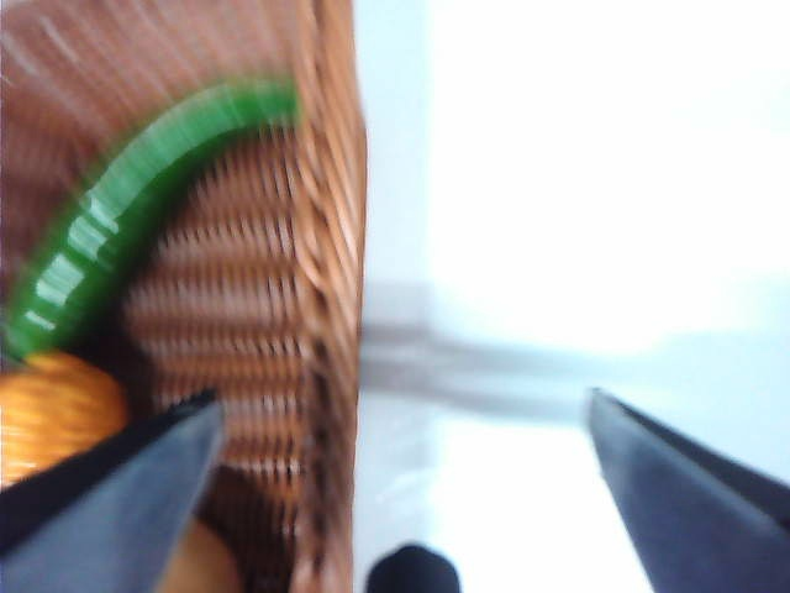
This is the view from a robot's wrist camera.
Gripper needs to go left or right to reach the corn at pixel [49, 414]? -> Left
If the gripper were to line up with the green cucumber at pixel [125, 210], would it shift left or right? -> Left
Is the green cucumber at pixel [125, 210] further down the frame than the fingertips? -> No
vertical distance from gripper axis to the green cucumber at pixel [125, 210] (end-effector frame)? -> Up: 2.6cm
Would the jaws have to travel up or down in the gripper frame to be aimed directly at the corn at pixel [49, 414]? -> Down
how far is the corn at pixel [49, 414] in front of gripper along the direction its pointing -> 5.6cm
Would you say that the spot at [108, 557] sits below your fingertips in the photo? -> Yes
